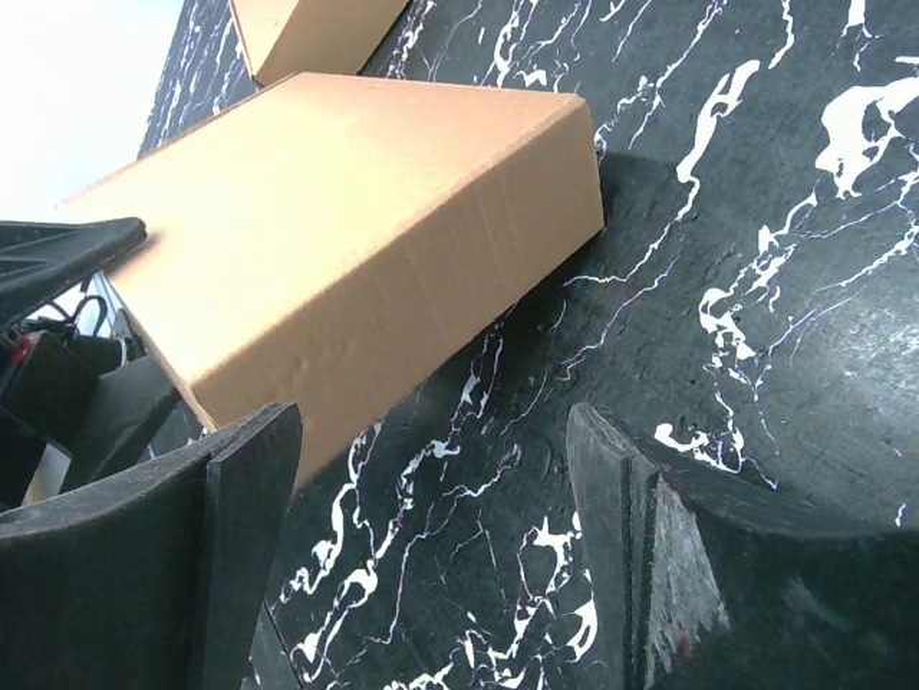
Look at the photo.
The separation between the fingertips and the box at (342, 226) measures 9.1cm.
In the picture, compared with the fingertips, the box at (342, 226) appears higher.
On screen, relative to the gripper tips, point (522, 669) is lower.
